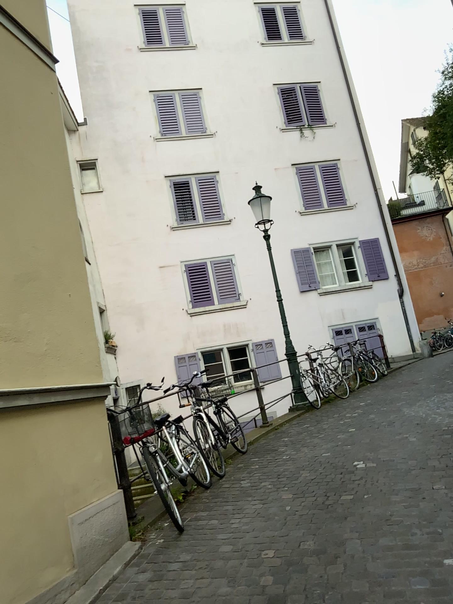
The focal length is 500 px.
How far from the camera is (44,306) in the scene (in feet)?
11.5

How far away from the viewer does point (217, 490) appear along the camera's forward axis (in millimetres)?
4809

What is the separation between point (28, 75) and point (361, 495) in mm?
4229

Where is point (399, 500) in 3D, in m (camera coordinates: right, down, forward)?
(1.28, 1.49, 3.75)

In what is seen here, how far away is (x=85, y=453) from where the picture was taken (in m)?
3.58

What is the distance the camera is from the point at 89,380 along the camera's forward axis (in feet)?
12.8

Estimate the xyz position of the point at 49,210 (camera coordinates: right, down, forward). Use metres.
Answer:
(-1.36, -0.69, 3.86)

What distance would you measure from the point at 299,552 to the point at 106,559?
1318mm

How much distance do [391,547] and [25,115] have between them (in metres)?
3.94

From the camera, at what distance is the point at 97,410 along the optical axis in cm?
390

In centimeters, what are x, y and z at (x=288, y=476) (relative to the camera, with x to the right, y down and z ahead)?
(58, 171, 488)

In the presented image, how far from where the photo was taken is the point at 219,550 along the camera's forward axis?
3432mm

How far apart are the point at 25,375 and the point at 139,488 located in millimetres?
2010

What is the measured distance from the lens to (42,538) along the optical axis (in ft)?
9.71

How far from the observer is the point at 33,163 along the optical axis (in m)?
3.81

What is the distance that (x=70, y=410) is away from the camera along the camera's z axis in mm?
3559
